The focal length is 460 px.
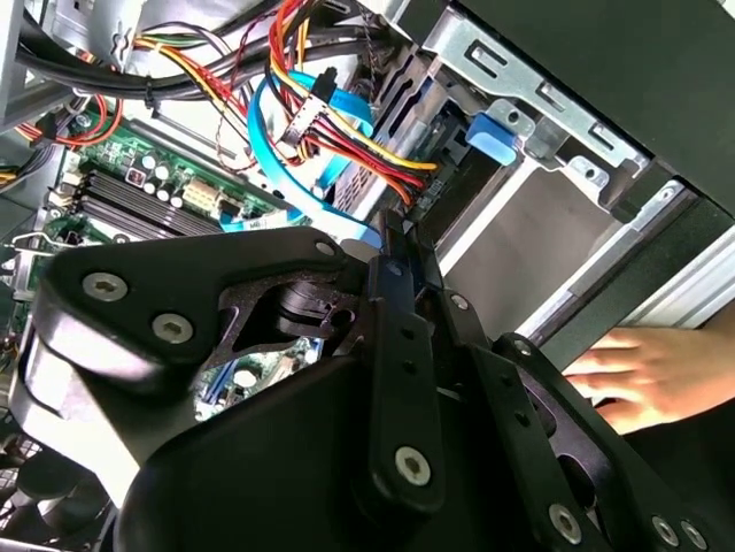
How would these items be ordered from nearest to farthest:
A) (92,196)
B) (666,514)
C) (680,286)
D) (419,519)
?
(419,519) < (666,514) < (92,196) < (680,286)

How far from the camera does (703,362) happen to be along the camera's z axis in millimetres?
389

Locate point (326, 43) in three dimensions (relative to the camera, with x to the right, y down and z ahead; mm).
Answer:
(-18, -106, 208)

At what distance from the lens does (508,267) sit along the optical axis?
24.3 cm

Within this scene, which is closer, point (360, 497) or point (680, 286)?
point (360, 497)

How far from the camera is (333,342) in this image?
119mm

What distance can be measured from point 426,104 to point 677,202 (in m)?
0.092

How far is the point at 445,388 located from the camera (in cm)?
10.1

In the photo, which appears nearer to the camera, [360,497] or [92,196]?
[360,497]

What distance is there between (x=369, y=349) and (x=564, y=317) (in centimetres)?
11.4

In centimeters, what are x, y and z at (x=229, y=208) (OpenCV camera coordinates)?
(-9.0, -4.3, 29.8)

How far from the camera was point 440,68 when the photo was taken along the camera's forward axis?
170 mm

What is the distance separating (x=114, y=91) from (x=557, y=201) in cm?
22.5

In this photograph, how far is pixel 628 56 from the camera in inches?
4.80

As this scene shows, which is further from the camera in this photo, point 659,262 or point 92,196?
point 92,196

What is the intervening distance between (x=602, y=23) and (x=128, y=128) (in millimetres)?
271

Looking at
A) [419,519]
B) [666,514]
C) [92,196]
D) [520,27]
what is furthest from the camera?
[92,196]

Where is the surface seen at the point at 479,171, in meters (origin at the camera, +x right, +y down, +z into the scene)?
(0.040, -0.036, 0.159)

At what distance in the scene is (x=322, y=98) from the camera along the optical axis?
129 mm

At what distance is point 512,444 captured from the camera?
0.253 feet

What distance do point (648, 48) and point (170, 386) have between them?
0.463ft

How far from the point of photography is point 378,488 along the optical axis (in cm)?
6.0

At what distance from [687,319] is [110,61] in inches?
18.84
